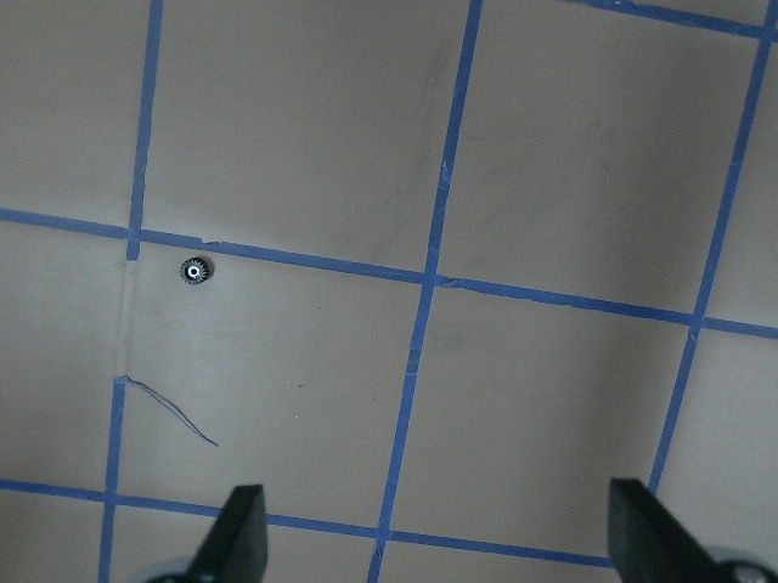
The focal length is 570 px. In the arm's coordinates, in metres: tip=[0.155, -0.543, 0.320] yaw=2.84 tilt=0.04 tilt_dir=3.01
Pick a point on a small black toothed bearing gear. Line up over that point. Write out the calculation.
Small black toothed bearing gear: pixel (196, 270)
Spot straight below the gripper: (393, 319)
Error right in the picture: about -0.161 m
Error up in the picture: about 0.046 m
Picture right, in the arm's axes = (cos(yaw), sin(yaw)) = (cos(2.84), sin(2.84)) = (-0.955, 0.297)
Picture up, in the arm's axes = (-sin(yaw), cos(yaw)) = (-0.297, -0.955)
Move = error right * picture right + error up * picture up = -0.161 * (-0.955, 0.297) + 0.046 * (-0.297, -0.955) = (0.140, -0.092) m
Goal = tip + move = (0.155, -0.543) + (0.140, -0.092) = (0.295, -0.635) m
Distance to move = sqrt(0.140^2 + (-0.092)^2) = 0.168 m
Lined up before moving (within 0.02 m)? 0.168 >= 0.02, so no
